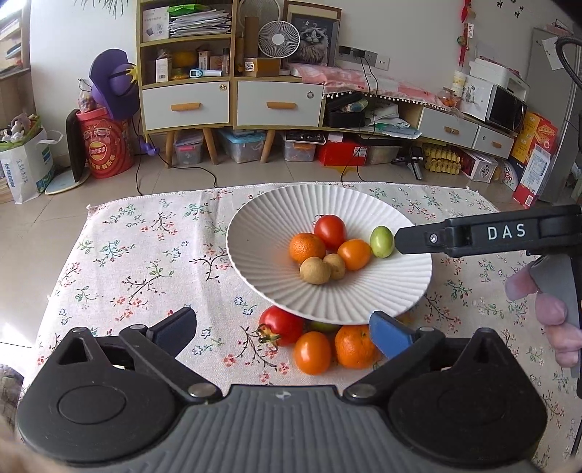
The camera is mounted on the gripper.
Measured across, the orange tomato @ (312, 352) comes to 3.0 centimetres.
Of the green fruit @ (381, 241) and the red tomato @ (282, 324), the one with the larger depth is the green fruit.
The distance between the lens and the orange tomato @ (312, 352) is 19.5 centimetres.
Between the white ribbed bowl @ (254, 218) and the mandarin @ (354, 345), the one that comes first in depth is the mandarin.
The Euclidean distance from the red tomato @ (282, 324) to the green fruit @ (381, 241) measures 13.6 centimetres.
